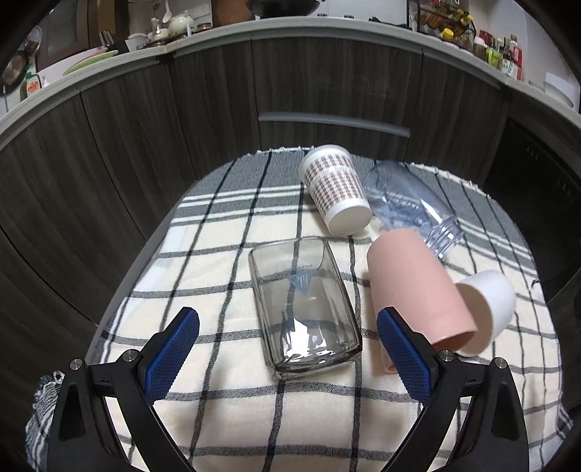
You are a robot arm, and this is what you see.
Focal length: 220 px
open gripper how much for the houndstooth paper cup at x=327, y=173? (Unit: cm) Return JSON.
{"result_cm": 5.7}
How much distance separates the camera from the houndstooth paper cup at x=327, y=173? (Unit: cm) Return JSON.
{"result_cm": 23.7}
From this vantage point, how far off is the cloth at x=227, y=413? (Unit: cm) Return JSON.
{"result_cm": 13.1}
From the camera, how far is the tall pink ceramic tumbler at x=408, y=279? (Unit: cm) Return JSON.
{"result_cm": 14.0}
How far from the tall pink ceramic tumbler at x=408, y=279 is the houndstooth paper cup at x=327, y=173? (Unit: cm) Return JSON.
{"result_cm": 14.9}
